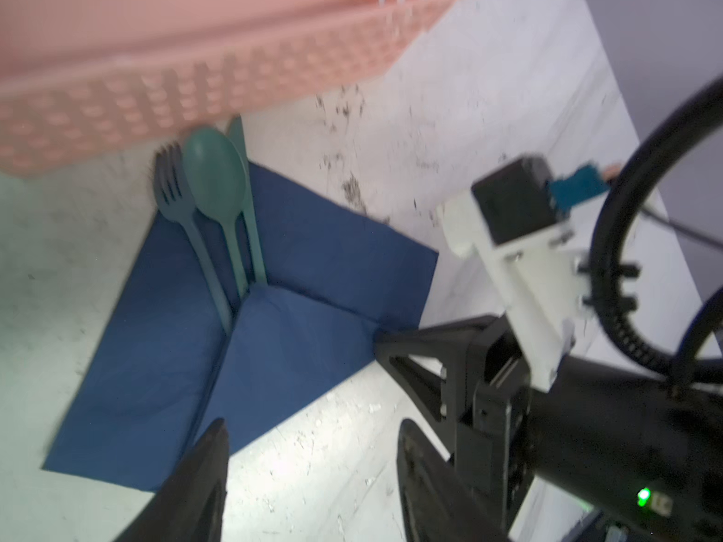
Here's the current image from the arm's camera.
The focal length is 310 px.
For someone facing the lens head-on, which arm, right or left, would have to reach across their body to touch the pink basket located at column 127, row 76? left
For the spoon located at column 211, row 158 to be deleted by the crop, which half of the frame should be trimmed off, left or right? left
